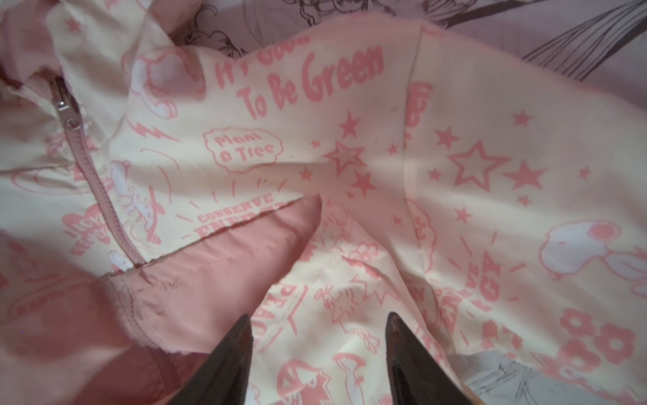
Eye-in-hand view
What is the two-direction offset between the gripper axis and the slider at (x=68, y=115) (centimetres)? left 17.5 centimetres, up 6.5 centimetres
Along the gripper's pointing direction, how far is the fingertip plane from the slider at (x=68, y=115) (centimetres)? 10.1 centimetres
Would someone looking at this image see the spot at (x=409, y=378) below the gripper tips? yes
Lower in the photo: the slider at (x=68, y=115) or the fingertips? the fingertips
